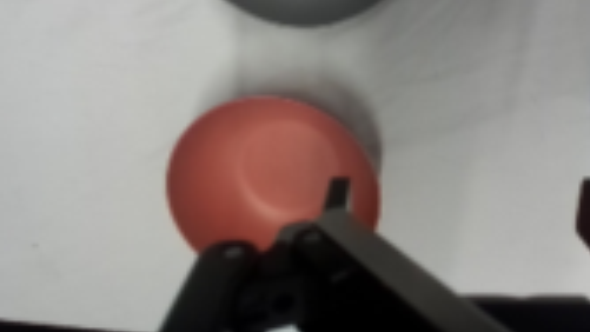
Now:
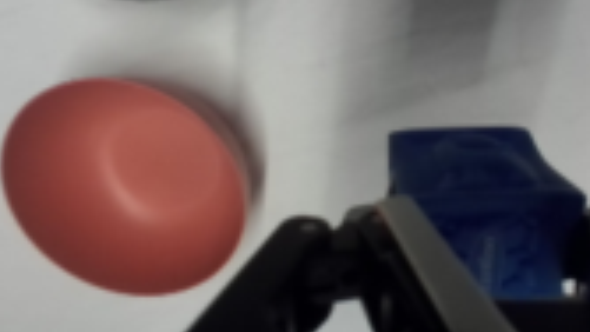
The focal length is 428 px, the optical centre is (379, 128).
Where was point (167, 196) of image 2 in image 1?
[292, 198]
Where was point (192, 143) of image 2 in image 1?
[317, 150]
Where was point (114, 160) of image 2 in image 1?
[247, 168]
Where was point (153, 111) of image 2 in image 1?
[284, 123]
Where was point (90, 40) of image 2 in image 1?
[230, 62]
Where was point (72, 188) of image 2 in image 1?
[215, 195]
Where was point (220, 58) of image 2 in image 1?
[346, 74]
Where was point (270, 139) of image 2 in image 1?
[387, 145]
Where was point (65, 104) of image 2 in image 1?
[220, 120]
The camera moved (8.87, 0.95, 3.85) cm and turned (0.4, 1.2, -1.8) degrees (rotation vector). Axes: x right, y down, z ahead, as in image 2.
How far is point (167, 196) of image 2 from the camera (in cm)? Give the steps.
Same point in image 1: (292, 198)
Lens distortion: small
Without the rotation = (292, 198) rotated by (-0.4, -1.2, 1.8) degrees = (280, 198)
Parallax in x = 280 − 167 = 113 px
Pixels from centre = 280 − 379 = -99 px
Depth = (focal length × move right − pixels from centre × move ahead) ÷ parallax = (428 × 8.87 − (-99) × 3.85) ÷ 113 = (3796.36 − (-381.15)) ÷ 113 = 4177.51 ÷ 113 = 37.0 cm
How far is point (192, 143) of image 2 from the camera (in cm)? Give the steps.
Same point in image 1: (317, 150)
Lens distortion: small
Without the rotation = (317, 150) rotated by (-0.4, -1.2, 1.8) degrees = (307, 151)
Parallax in x = 307 − 192 = 115 px
Pixels from centre = 307 − 379 = -72 px
Depth = (focal length × move right − pixels from centre × move ahead) ÷ parallax = (428 × 8.87 − (-72) × 3.85) ÷ 115 = (3796.36 − (-277.2)) ÷ 115 = 4073.56 ÷ 115 = 35.4 cm
